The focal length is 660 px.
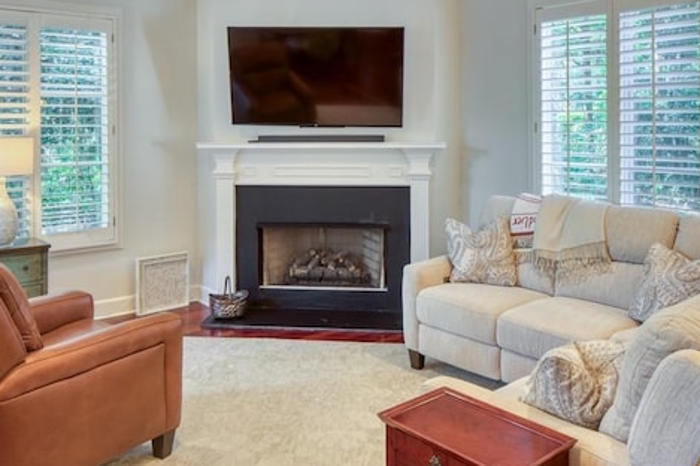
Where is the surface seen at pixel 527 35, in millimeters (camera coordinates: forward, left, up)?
(4687, -1259, 1404)

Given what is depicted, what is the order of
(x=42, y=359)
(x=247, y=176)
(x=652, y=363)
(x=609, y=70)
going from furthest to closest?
(x=247, y=176) → (x=609, y=70) → (x=42, y=359) → (x=652, y=363)

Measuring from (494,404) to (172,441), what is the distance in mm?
1573

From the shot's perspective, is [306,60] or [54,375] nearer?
[54,375]

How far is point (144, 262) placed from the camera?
5207 millimetres

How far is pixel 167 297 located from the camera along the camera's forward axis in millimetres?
5393

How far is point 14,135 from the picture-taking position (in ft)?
14.8

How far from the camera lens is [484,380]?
3850 millimetres

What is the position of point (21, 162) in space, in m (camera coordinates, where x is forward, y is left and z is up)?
(4.09, 2.07, 0.45)

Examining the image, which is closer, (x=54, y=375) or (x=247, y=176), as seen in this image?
(x=54, y=375)

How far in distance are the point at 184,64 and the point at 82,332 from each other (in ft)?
9.87

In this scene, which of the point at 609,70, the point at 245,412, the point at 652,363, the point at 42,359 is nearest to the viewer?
the point at 652,363

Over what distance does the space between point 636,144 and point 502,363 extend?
174 centimetres

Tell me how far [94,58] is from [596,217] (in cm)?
367

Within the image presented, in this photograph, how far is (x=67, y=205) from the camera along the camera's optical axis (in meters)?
4.80

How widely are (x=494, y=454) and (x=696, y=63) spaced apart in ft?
10.2

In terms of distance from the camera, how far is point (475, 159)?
5.09m

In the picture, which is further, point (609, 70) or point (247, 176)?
point (247, 176)

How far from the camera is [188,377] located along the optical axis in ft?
12.7

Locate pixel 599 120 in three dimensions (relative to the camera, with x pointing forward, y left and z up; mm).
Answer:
(4366, -1637, 742)

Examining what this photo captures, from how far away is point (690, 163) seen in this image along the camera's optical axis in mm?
3931

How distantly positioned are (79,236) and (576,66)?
374 centimetres

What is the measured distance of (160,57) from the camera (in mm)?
5154
